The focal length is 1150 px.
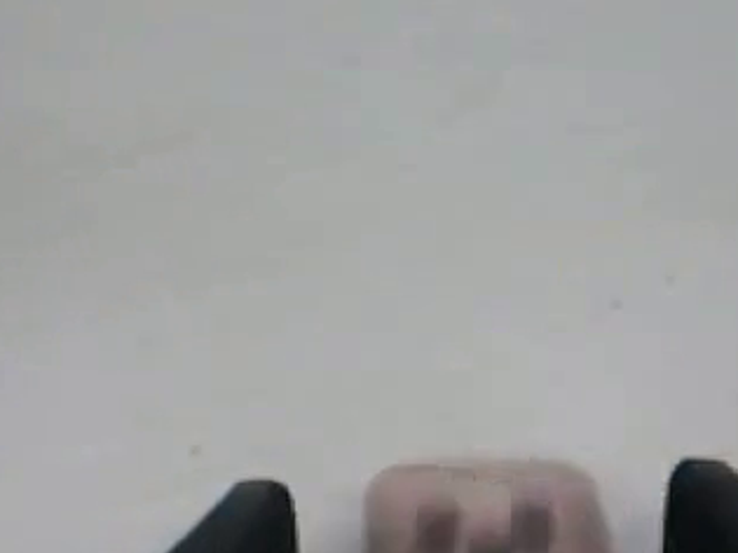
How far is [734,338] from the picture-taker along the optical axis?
17.9cm

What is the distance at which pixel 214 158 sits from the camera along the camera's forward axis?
19.1 cm

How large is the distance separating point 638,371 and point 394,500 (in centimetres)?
4.3

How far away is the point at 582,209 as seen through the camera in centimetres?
18.6

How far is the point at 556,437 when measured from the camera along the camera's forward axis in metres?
0.176

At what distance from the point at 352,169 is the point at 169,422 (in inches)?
1.96

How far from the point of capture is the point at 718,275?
18.2 cm

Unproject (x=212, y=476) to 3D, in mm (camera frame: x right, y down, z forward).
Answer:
(-24, 30, 177)

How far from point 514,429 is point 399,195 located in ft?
0.139

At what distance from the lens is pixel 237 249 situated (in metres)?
0.187

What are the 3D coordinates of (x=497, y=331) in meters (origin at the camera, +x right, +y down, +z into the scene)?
(0.020, 0.009, 0.181)

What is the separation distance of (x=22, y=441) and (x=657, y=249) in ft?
0.339

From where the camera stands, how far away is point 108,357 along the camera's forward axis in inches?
7.18

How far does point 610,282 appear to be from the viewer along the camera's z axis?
0.598ft

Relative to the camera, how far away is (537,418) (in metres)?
0.177

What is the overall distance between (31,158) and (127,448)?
0.051m

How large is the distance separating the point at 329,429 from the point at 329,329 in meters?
0.016

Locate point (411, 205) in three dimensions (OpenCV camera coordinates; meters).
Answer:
(0.007, -0.012, 0.187)
